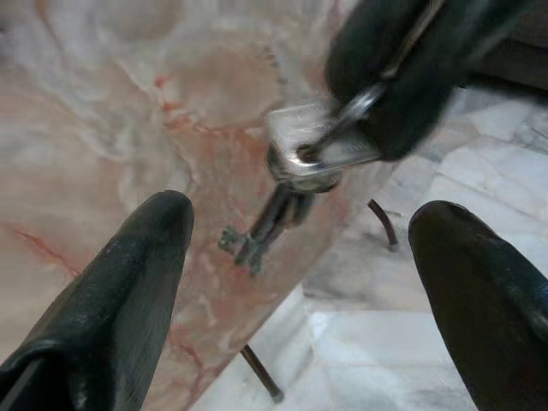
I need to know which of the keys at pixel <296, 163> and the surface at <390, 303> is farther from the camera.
The surface at <390, 303> is the farther one.

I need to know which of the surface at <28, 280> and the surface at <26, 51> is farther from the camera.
The surface at <28, 280> is the farther one.

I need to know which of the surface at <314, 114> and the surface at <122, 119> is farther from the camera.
The surface at <122, 119> is the farther one.

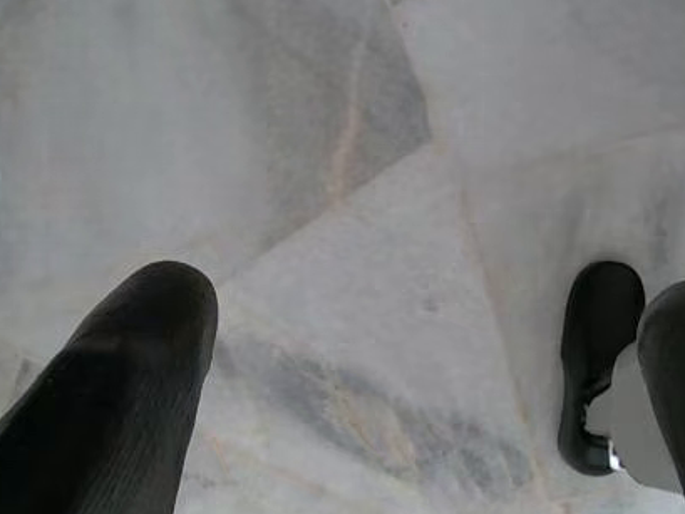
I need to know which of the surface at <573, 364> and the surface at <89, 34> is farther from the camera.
The surface at <89, 34> is the farther one.

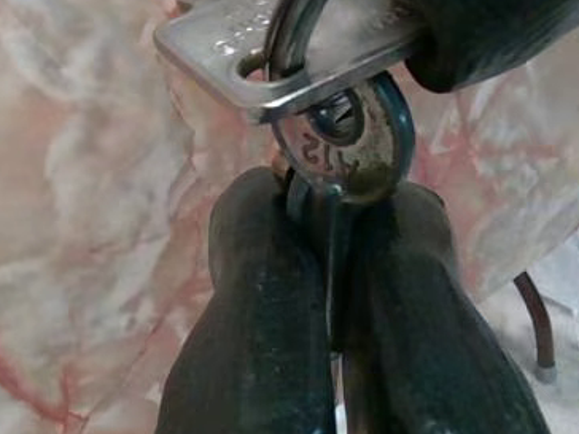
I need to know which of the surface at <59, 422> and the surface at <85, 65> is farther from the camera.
The surface at <59, 422> is the farther one.

